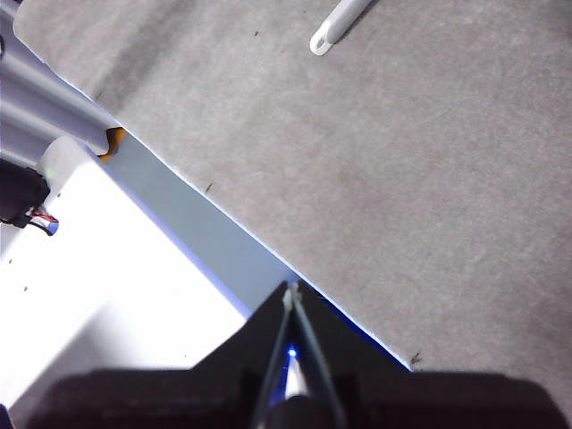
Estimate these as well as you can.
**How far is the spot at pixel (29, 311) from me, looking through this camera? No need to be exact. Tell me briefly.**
The depth is 43 cm.

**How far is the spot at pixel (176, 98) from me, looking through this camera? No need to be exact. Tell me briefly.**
The depth is 41 cm.

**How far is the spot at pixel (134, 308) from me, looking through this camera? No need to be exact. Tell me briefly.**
The depth is 36 cm.

